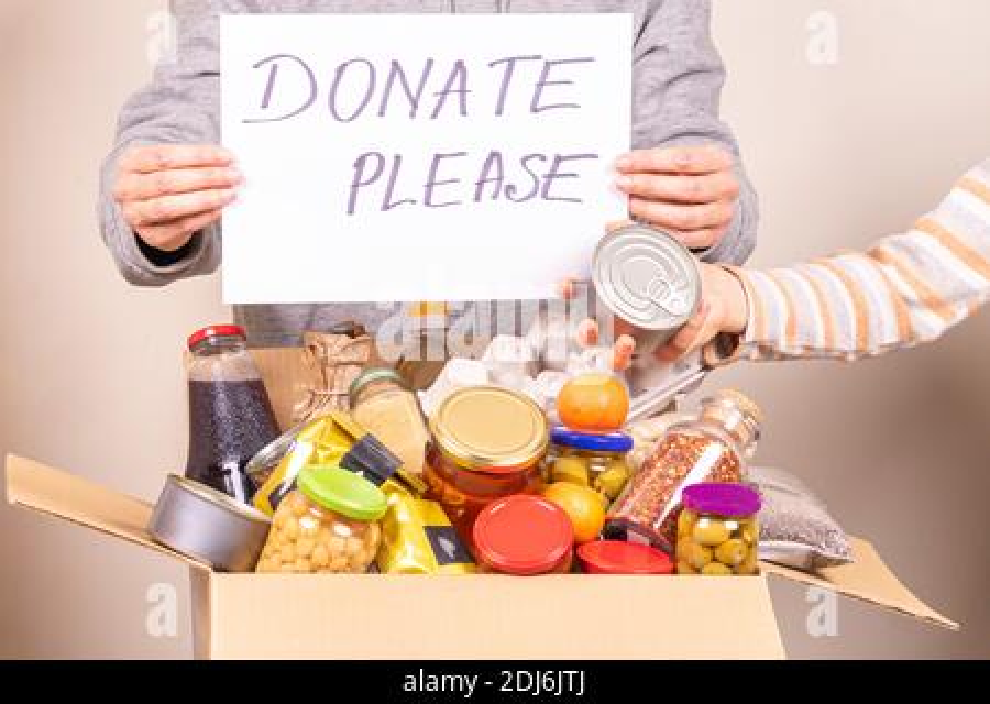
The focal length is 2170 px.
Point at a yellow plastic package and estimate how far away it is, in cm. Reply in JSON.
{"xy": [324, 452], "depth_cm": 143.8}
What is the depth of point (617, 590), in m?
1.32
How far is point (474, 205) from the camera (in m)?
1.54
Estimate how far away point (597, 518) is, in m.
1.41
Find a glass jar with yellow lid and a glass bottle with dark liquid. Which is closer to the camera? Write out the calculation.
Glass jar with yellow lid: at (485, 452), depth ≈ 139.0 cm
Glass bottle with dark liquid: at (225, 412), depth ≈ 153.8 cm
Comparison: 139.0 < 153.8
Closer: glass jar with yellow lid
